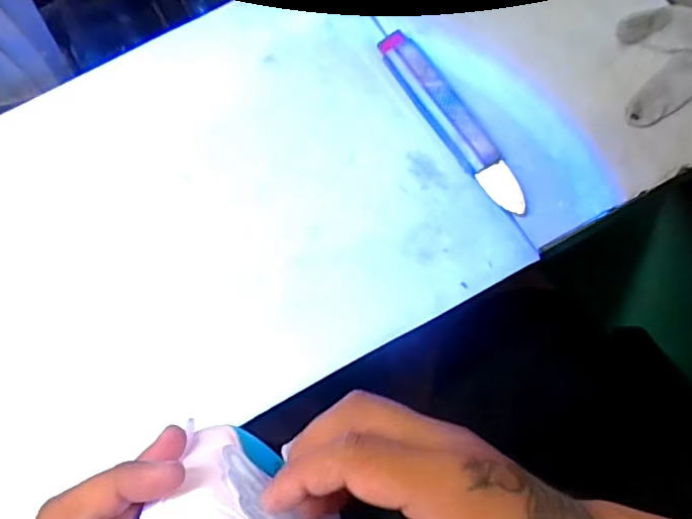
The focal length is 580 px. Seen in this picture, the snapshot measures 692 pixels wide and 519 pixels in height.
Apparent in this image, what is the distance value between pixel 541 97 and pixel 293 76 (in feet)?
0.608

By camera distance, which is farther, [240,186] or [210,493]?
[240,186]

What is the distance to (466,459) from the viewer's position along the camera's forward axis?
0.756 ft

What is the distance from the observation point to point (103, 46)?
0.523m

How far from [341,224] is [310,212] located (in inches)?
1.00

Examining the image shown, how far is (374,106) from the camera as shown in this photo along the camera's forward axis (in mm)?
424

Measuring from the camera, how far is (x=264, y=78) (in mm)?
440

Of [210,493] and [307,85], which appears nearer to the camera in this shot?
[210,493]

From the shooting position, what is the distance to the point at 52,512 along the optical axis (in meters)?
0.244

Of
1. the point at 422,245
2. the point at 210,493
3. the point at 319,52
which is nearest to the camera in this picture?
the point at 210,493

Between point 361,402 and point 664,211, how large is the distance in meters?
1.050

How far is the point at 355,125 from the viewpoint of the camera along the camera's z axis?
425mm

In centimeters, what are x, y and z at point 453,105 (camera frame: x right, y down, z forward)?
(7.7, -11.1, 41.5)

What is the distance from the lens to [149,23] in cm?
53.3

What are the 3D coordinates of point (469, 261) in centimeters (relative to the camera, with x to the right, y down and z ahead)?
(8.4, 0.1, 39.2)

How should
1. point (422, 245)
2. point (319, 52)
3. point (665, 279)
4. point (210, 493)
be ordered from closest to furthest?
point (210, 493), point (422, 245), point (319, 52), point (665, 279)

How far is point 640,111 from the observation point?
40.5cm

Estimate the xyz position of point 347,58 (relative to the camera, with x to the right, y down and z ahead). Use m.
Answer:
(0.001, -0.151, 0.436)

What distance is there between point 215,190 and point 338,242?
10.2 cm

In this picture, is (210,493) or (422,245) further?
(422,245)

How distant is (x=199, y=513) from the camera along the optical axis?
254 millimetres

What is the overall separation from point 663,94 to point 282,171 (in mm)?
279

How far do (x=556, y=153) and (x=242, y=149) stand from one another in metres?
0.227
